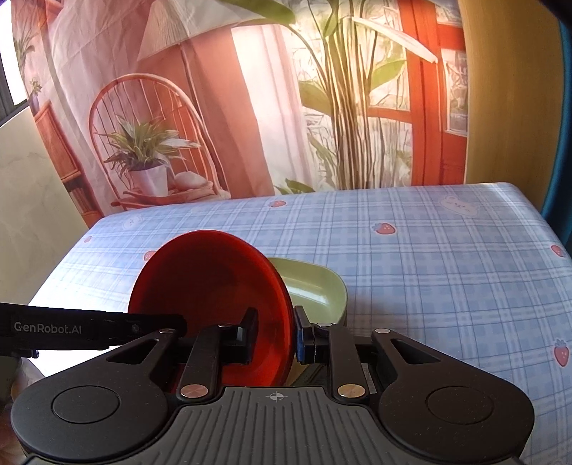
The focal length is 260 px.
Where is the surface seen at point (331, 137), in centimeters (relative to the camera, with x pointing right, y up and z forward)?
(11.1, 21.2, 46.9)

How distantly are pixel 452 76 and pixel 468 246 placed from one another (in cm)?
29.6

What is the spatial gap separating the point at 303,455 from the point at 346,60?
49.1 cm

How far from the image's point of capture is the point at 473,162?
38.3 centimetres

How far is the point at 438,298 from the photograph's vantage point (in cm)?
23.9

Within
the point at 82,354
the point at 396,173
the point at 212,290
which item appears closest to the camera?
the point at 212,290

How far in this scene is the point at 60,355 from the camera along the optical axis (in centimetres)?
28.8

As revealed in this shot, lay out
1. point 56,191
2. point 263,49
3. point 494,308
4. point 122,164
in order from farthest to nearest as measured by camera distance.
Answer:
1. point 56,191
2. point 122,164
3. point 263,49
4. point 494,308

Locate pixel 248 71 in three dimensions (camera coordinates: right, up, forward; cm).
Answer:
(-4.5, 33.5, 42.0)

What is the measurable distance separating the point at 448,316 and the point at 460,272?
6.5 centimetres

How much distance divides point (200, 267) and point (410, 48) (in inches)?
18.01

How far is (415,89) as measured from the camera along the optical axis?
1.144 feet

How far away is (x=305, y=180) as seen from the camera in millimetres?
558

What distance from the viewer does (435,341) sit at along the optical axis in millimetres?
206

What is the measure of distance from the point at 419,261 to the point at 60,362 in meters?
0.515

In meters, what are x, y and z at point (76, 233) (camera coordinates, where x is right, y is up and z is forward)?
(-0.951, 0.079, 1.034)

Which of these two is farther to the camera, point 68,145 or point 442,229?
point 68,145

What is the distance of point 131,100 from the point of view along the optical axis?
1.686 ft

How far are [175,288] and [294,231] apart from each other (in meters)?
0.239

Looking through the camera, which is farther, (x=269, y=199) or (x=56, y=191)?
(x=56, y=191)

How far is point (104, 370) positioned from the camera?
0.187ft

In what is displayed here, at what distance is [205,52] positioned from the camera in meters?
0.405

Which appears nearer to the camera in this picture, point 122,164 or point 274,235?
point 274,235
